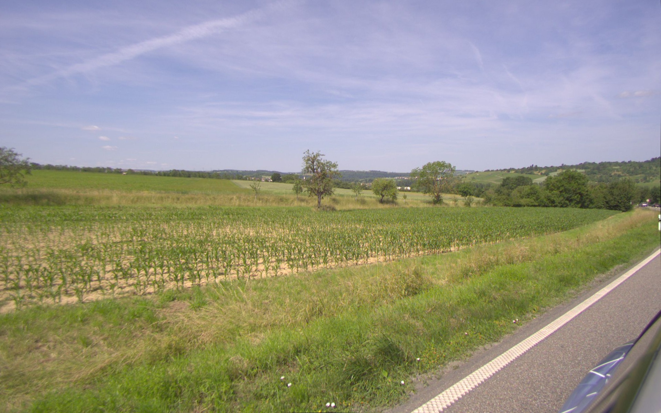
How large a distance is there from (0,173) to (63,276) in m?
27.4

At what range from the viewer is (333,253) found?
41.4 ft

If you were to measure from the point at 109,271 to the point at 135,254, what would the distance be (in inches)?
49.8

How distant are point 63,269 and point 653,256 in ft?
50.2

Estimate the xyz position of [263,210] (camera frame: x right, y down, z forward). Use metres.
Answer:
(-5.63, 0.67, 30.63)

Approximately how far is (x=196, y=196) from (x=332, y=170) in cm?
1709

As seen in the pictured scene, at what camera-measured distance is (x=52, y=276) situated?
6.64 m

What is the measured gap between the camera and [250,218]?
21.6m

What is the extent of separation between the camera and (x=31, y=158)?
28.1 metres

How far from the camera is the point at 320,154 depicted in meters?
38.2

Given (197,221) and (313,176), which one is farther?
(313,176)

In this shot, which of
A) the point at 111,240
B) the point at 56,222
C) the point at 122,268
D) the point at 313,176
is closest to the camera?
the point at 122,268

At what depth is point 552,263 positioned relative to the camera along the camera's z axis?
8522 mm

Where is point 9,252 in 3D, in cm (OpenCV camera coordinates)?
(-846, 128, 913)

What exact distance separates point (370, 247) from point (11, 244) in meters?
11.9

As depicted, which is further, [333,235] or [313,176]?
[313,176]

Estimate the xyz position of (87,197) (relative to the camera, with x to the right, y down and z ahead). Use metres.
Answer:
(-22.60, -0.47, 32.43)

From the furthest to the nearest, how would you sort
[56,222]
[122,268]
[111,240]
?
[56,222]
[111,240]
[122,268]

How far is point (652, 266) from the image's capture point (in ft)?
27.3

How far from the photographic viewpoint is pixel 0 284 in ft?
23.2

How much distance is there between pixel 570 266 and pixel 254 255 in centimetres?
827

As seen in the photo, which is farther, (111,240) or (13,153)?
(13,153)

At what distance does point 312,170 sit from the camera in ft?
126
